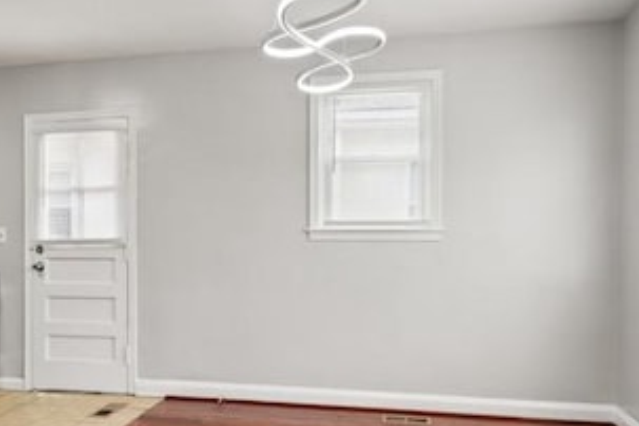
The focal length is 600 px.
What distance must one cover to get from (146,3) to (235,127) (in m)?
1.14

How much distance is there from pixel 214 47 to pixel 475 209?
2229 mm

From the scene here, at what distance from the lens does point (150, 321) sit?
4.54 metres

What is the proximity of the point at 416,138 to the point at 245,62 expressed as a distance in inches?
54.2

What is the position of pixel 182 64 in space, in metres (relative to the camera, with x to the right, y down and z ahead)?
(-1.06, -1.13, 4.58)

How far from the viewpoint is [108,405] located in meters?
4.24

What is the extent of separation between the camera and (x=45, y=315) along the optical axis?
183 inches

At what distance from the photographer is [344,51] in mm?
4369

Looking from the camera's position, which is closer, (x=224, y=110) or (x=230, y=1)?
(x=230, y=1)

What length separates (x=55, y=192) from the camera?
4693mm

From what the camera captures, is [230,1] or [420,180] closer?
[230,1]

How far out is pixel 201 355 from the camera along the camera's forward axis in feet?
14.7

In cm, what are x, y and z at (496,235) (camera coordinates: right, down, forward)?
(120, 16, 424)

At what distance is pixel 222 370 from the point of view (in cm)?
445

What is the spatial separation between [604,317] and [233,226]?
8.64 feet

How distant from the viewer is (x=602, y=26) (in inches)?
166

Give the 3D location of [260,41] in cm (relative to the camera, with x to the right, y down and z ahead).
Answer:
(-44, -123, 437)

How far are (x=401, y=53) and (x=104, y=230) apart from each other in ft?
8.59

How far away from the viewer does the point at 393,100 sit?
14.4ft

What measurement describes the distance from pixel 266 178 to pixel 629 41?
2528 mm
